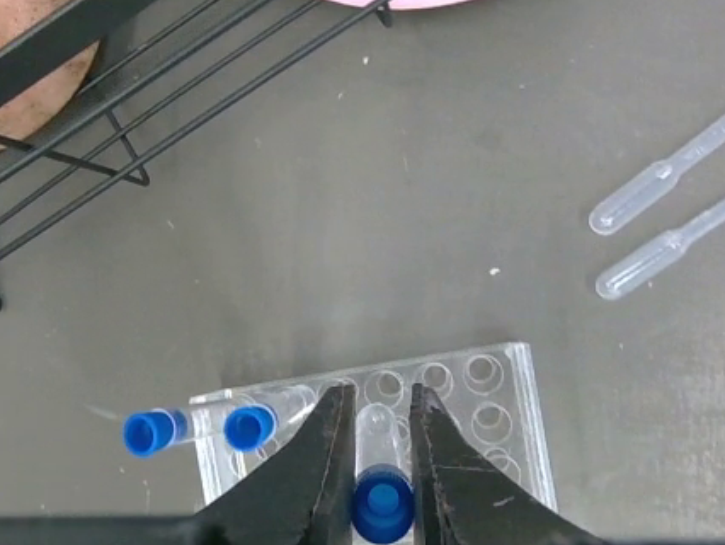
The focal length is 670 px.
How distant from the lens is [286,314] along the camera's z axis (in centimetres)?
29.0

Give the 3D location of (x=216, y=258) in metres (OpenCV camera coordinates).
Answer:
(-0.064, -0.006, 0.297)

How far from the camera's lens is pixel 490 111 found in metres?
0.28

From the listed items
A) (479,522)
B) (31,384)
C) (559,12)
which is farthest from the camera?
(31,384)

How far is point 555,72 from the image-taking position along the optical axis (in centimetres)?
28.1

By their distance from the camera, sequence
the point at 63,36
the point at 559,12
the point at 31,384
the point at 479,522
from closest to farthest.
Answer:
1. the point at 479,522
2. the point at 63,36
3. the point at 559,12
4. the point at 31,384

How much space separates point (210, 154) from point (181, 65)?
1.64 inches

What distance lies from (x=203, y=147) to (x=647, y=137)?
0.19 metres

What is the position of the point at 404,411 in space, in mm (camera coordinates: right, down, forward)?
(17, 58, 275)

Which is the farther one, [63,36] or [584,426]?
[584,426]

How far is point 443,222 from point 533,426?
93mm

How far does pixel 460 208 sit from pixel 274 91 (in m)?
0.10

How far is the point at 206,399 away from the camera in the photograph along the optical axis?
29.2 centimetres

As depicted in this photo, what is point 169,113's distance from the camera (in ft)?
1.00

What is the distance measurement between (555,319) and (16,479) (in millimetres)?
254

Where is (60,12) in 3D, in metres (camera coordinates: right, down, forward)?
(-0.064, -0.054, 0.145)

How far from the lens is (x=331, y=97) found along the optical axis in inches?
11.61

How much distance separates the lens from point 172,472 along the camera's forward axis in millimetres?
292

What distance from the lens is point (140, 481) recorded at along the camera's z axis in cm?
29.4

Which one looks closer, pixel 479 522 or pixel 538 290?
pixel 479 522

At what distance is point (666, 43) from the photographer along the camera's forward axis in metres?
0.28

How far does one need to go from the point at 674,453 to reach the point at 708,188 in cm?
10.9

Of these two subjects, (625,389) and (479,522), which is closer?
(479,522)
